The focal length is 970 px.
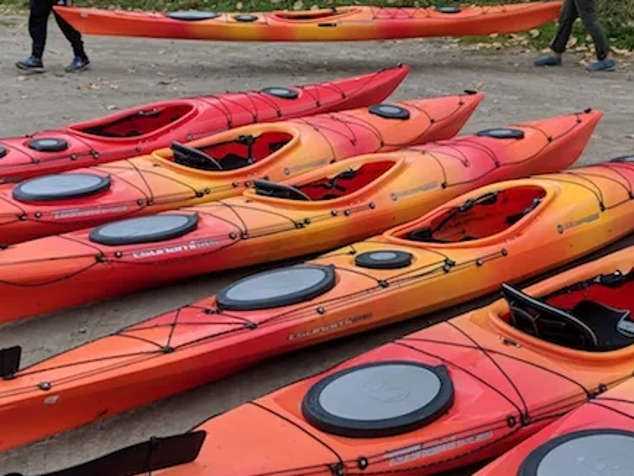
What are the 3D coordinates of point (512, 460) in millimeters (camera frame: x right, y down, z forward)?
(624, 711, 3084)

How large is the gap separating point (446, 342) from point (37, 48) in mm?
7267

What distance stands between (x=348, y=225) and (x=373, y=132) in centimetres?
131

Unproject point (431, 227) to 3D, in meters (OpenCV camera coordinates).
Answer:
(0.59, -0.06, 4.99)

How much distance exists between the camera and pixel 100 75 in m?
9.95

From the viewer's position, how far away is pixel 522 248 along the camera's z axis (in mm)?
4796

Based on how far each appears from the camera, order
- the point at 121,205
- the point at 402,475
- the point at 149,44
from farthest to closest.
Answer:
the point at 149,44, the point at 121,205, the point at 402,475

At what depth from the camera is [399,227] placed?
16.6ft

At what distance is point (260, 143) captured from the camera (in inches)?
261

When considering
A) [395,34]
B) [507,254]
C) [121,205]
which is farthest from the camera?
[395,34]

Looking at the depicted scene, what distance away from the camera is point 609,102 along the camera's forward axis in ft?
27.4

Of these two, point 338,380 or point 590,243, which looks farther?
point 590,243

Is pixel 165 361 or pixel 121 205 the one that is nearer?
pixel 165 361

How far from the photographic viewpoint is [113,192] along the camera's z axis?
5.65 metres

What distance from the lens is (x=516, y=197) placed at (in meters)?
5.31

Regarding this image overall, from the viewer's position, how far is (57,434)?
3.88 m

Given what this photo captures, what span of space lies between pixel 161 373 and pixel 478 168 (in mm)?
2711

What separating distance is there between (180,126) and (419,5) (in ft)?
18.7

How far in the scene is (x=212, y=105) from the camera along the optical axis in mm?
6956

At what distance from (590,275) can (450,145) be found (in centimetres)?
197

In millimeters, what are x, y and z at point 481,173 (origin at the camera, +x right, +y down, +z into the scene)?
(995, -393, 5836)

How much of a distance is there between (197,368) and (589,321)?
1.70m

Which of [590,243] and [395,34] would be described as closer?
[590,243]
